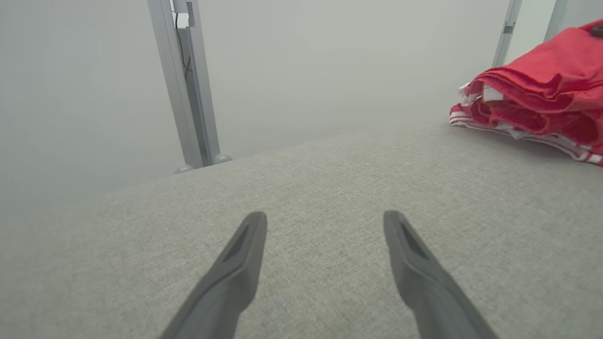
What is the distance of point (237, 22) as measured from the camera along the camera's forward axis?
0.536 meters

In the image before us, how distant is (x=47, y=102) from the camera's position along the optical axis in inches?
16.90

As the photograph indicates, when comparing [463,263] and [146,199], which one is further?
[146,199]

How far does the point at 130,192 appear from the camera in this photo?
0.770 feet

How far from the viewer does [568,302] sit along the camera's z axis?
4.42 inches

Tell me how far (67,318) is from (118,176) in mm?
430

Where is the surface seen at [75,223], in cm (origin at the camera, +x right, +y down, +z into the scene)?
(-14.8, 3.6, 19.9)

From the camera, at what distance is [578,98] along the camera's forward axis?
22.5 centimetres

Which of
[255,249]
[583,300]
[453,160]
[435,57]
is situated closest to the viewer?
[255,249]

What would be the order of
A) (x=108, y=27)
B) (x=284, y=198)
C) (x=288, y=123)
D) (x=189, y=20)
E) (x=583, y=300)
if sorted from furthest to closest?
1. (x=288, y=123)
2. (x=189, y=20)
3. (x=108, y=27)
4. (x=284, y=198)
5. (x=583, y=300)

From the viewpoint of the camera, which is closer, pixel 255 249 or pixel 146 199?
pixel 255 249

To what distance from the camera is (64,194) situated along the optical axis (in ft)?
1.546

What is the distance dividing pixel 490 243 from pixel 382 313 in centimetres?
8.1

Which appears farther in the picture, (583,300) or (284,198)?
(284,198)

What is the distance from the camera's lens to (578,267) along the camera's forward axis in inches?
5.12

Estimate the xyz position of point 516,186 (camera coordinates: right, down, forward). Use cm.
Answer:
(16.2, 1.2, 20.5)

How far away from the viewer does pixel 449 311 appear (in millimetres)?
60

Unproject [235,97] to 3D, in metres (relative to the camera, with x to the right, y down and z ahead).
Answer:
(-0.121, -0.133, 0.577)

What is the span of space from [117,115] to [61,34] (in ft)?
0.387

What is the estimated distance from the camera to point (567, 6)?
31.62 inches

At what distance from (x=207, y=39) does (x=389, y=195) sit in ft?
1.485

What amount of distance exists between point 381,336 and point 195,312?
0.076 metres

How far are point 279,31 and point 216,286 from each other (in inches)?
22.89
